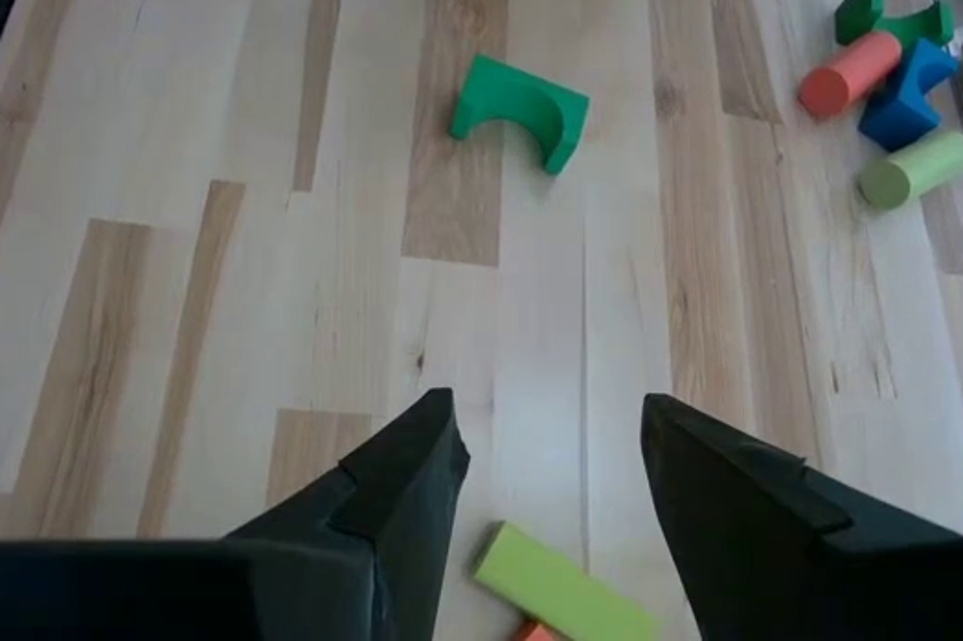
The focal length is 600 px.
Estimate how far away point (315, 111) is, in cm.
28.7
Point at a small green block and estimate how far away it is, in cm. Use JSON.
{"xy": [927, 24], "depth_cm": 37.6}
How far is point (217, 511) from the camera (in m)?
0.225
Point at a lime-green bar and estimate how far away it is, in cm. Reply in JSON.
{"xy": [932, 162], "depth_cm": 33.4}
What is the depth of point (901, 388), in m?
0.315
